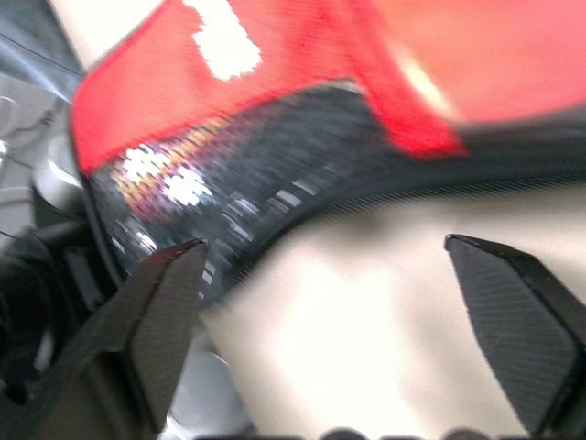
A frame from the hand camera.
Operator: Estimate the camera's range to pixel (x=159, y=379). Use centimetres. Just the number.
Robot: 6.9
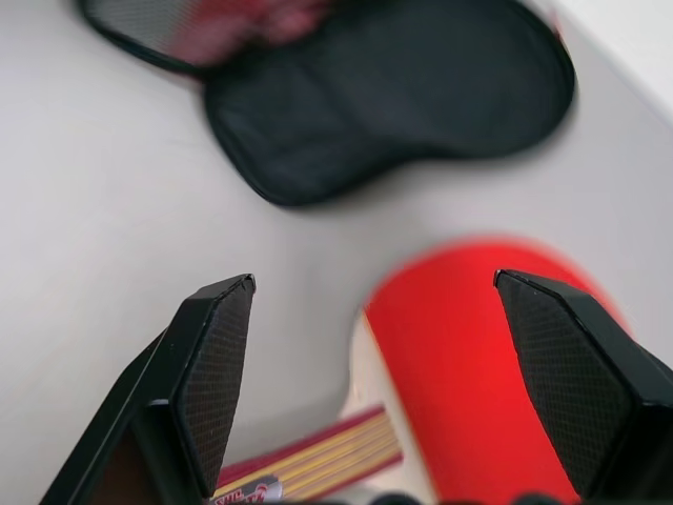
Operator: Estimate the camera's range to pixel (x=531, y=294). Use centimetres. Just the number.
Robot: 8.9
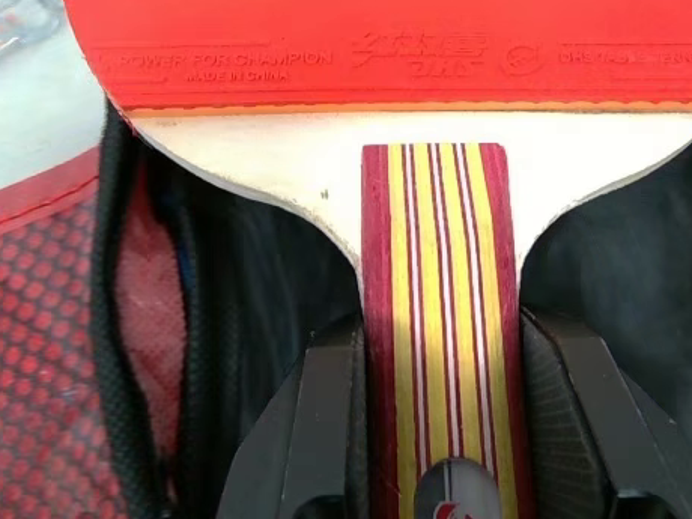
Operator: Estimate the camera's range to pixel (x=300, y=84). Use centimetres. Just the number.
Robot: 10.7
